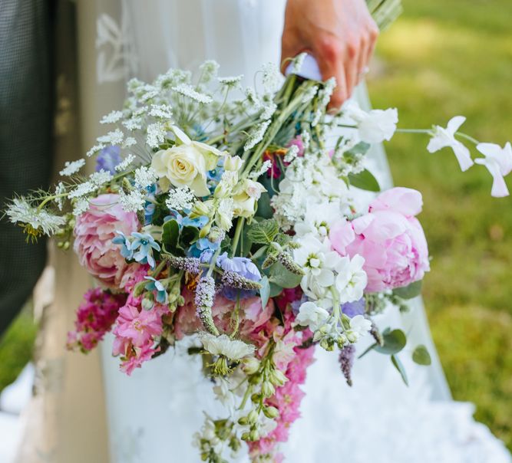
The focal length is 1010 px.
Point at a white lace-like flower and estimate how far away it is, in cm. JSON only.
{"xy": [34, 216], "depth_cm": 89.5}
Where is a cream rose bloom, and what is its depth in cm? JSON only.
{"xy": [186, 165], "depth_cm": 87.6}
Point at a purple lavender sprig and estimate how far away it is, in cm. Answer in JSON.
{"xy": [206, 303], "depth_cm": 85.3}
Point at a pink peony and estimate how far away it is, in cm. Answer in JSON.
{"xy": [387, 240], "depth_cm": 92.1}
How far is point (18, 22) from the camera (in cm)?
122.5
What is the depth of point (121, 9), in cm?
121.5
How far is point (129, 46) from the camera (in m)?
1.22
